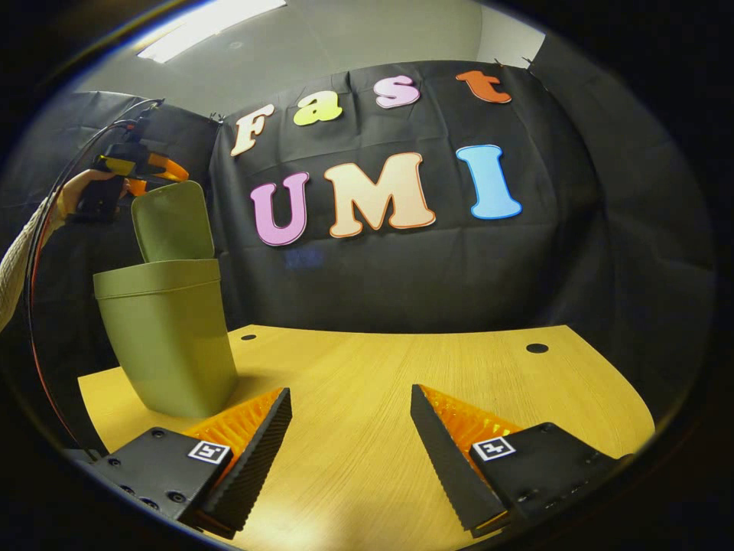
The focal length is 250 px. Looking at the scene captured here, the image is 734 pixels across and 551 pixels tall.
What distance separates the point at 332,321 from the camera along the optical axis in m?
0.899

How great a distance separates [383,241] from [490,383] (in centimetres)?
59.2

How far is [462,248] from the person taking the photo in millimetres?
742

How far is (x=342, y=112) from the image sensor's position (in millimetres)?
873

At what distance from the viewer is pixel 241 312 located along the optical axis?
41.62 inches

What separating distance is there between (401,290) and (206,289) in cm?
59.5

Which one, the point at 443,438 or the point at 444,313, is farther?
the point at 444,313

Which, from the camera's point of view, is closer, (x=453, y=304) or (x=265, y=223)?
(x=453, y=304)

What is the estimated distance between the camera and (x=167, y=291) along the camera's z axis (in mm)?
250

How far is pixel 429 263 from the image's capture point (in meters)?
0.778

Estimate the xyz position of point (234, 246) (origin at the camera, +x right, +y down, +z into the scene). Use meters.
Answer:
(-0.605, -0.170, 1.040)

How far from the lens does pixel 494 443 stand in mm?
58

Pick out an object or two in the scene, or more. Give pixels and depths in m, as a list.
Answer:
- olive-green plastic garbage bin (168, 337): 0.249 m
- pale wooden bench (397, 398): 0.361 m

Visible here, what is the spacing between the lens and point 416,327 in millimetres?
800

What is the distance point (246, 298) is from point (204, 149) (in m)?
1.003

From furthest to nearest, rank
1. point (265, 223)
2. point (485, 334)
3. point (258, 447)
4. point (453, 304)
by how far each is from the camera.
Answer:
point (265, 223) → point (453, 304) → point (485, 334) → point (258, 447)

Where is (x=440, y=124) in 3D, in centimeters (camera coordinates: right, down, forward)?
(28.5, -64.4, 74.9)

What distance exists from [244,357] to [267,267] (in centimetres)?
50.0
